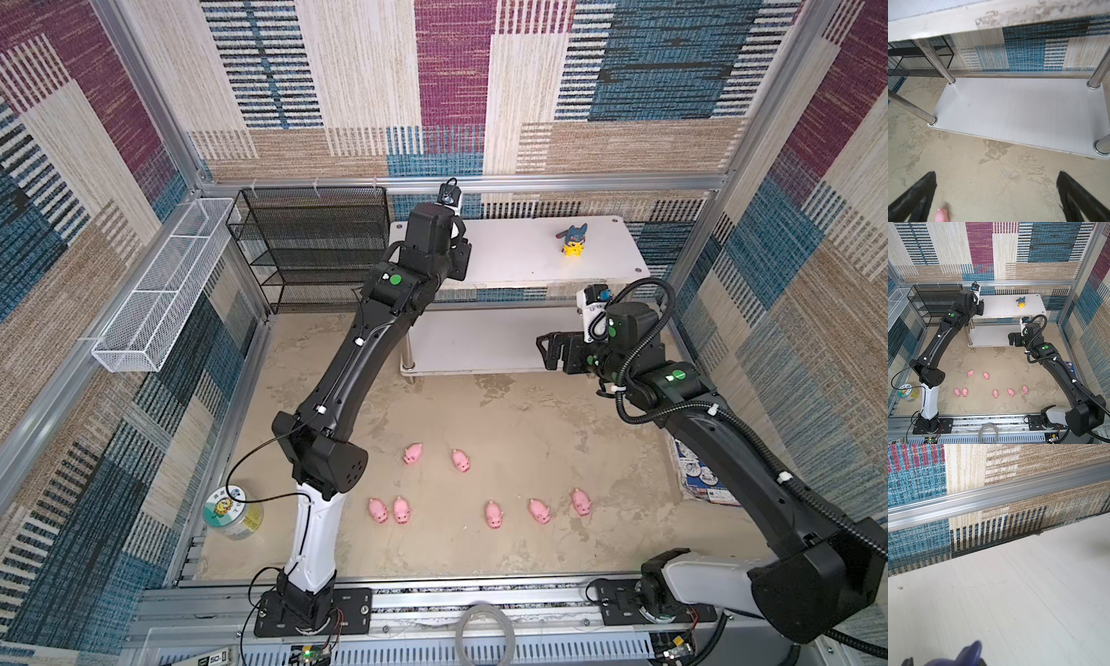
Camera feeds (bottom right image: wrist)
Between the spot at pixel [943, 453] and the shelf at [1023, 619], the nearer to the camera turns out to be the shelf at [1023, 619].
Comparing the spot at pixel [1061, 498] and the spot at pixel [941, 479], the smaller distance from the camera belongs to the spot at pixel [941, 479].
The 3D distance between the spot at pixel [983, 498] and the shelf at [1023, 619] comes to 21 cm.
